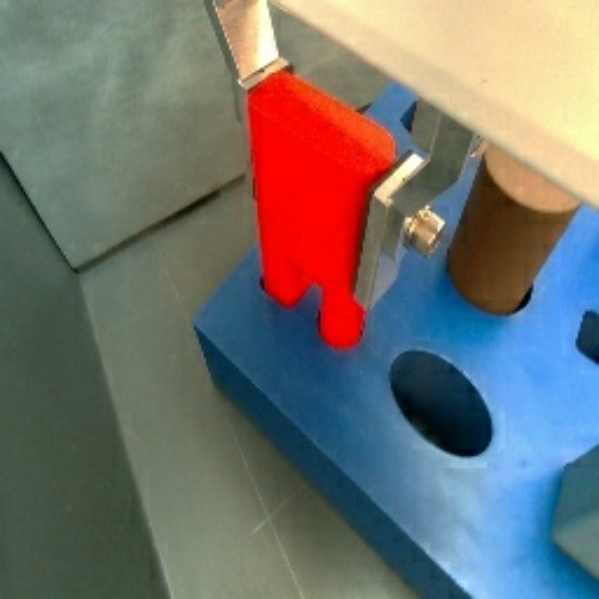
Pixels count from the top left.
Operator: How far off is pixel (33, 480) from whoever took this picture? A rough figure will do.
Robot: 14 cm
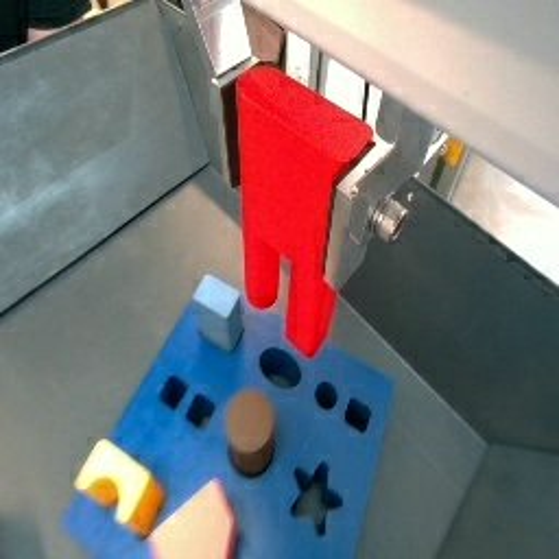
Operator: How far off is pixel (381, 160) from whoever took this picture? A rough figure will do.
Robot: 10 cm
